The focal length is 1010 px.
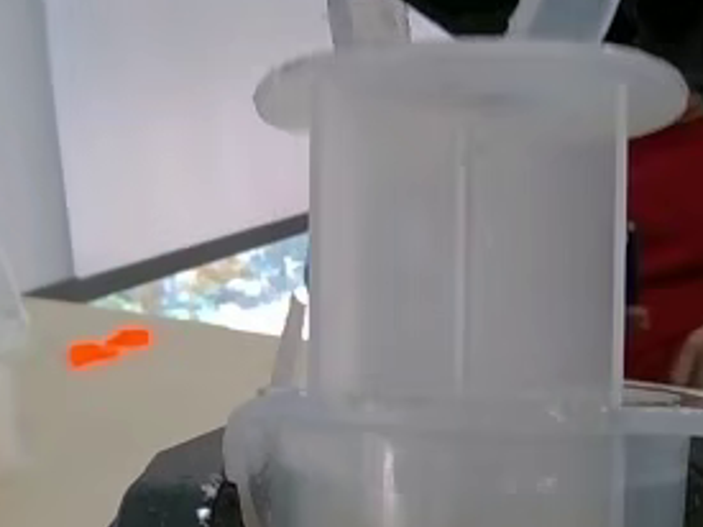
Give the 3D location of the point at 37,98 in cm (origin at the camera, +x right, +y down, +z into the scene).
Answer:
(-28.2, -14.7, 92.4)

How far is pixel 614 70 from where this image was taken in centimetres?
8.2

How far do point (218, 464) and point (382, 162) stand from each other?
0.030 metres

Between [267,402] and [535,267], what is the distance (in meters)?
0.026

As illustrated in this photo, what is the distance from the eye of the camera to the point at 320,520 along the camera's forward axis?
0.084 m

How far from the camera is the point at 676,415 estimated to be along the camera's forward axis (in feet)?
0.269

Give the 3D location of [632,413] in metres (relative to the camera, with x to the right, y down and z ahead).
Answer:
(0.023, 0.012, 0.080)

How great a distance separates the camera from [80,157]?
966 mm

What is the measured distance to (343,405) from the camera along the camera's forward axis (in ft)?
0.280

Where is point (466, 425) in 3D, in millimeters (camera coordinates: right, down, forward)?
(9, 13, 81)

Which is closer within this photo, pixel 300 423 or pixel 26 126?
pixel 300 423

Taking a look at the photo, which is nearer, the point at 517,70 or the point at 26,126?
the point at 517,70

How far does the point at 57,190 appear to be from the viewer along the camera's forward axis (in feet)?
3.114

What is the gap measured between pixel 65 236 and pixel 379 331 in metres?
0.914

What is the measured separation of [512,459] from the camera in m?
0.080

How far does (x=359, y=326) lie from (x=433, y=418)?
0.41 inches

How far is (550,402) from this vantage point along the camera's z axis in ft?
0.266

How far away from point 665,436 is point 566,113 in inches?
1.08

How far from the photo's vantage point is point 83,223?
3.195 feet

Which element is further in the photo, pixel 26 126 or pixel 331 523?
pixel 26 126

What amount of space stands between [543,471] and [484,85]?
31 mm
